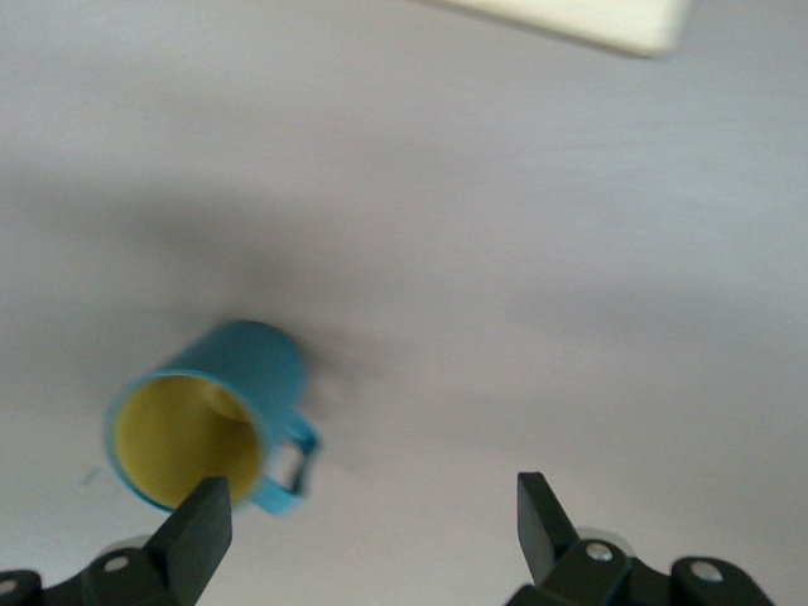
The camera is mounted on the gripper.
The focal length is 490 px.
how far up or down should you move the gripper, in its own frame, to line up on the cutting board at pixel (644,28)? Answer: Go 20.3 centimetres up.
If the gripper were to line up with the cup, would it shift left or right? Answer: That's left.
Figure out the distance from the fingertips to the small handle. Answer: Approximately 16.7 centimetres.
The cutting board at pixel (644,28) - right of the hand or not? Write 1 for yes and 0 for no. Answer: 1
